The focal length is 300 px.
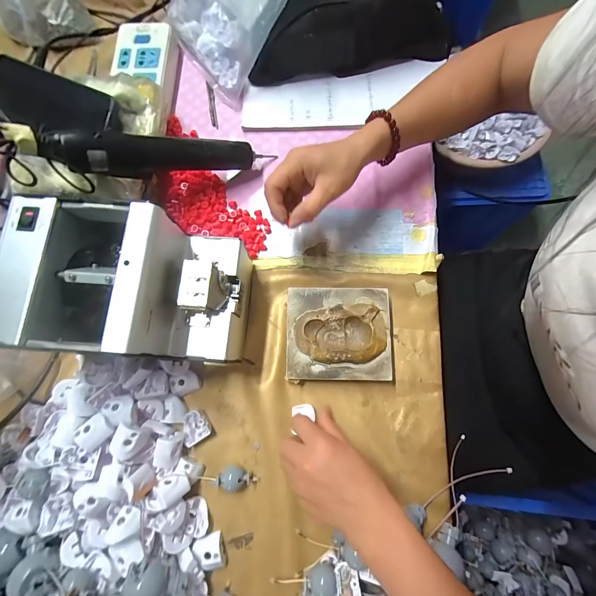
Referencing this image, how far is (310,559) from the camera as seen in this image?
31.2 cm

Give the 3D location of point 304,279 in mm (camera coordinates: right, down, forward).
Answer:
(8, -23, 379)

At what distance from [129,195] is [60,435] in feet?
0.896

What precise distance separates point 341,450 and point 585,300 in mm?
223

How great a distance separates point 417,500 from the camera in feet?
1.072

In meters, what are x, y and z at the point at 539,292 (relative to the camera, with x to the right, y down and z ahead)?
(0.204, -0.005, 0.255)

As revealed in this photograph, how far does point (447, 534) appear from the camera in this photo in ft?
1.009

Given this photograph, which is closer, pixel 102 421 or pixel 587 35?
pixel 587 35

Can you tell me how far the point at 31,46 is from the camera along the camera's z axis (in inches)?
20.47

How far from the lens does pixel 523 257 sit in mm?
433

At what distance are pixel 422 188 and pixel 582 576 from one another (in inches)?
28.98

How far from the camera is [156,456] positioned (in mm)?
319

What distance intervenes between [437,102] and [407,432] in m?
0.355

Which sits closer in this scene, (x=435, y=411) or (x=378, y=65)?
(x=435, y=411)

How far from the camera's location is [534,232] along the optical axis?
3.487ft

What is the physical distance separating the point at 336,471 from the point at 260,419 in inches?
4.66

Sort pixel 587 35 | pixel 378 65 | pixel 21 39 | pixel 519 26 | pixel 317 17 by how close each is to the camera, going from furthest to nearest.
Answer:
pixel 21 39, pixel 378 65, pixel 317 17, pixel 519 26, pixel 587 35

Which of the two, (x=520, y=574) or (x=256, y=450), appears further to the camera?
(x=520, y=574)

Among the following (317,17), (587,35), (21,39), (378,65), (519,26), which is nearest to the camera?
(587,35)

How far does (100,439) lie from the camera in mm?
309

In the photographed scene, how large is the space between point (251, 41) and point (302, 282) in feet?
1.173

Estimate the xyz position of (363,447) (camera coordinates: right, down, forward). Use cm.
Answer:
(7.4, 16.9, 34.0)

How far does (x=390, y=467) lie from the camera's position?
0.335 meters
